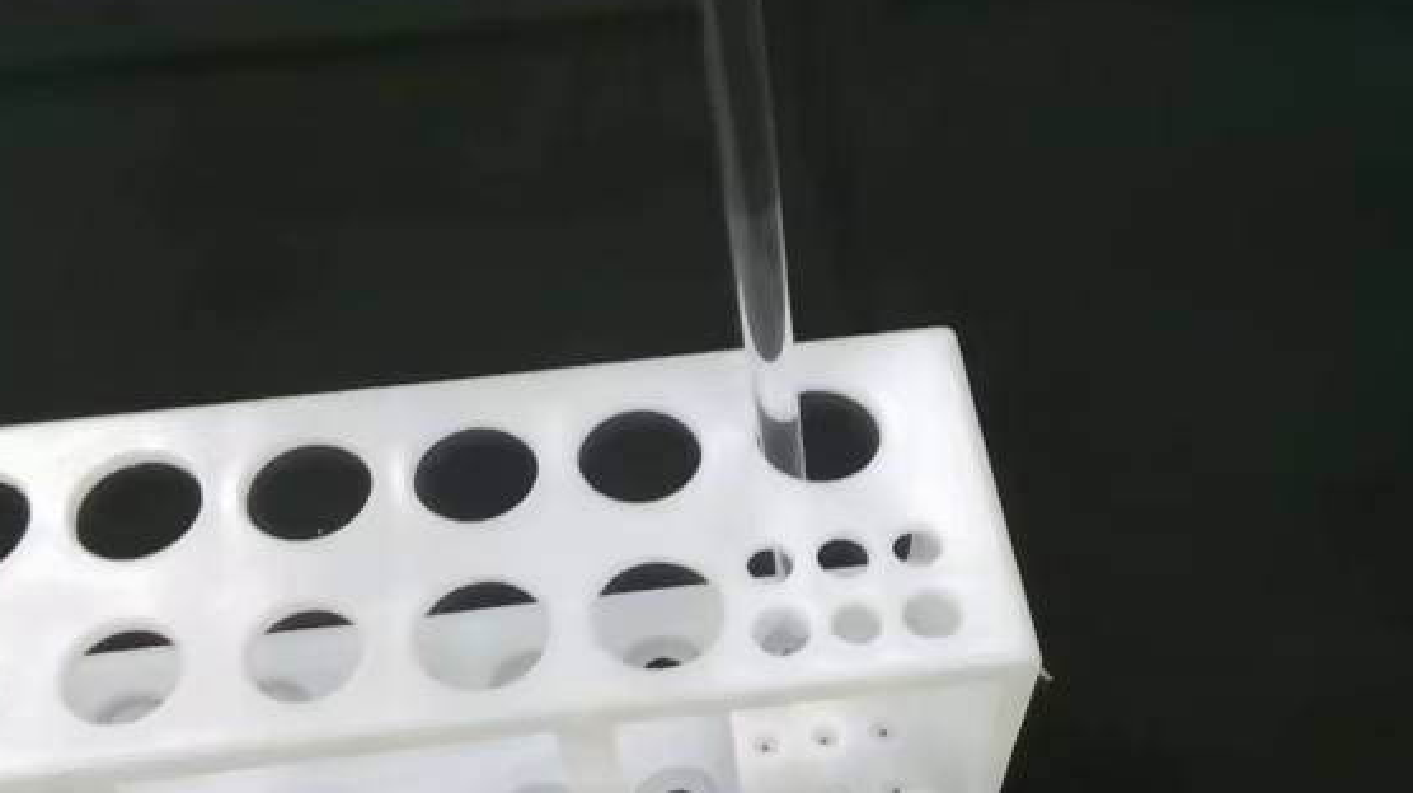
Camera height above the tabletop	30.3 cm.
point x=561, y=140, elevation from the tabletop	0.0 cm.
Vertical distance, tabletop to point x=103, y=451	8.8 cm.
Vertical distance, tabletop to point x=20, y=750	8.8 cm.
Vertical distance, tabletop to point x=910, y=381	8.8 cm.
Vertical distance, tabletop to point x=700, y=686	8.8 cm.
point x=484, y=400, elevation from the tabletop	8.8 cm.
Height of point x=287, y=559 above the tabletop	8.7 cm.
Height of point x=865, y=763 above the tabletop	1.7 cm.
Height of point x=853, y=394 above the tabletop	8.8 cm.
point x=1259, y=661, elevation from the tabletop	0.0 cm.
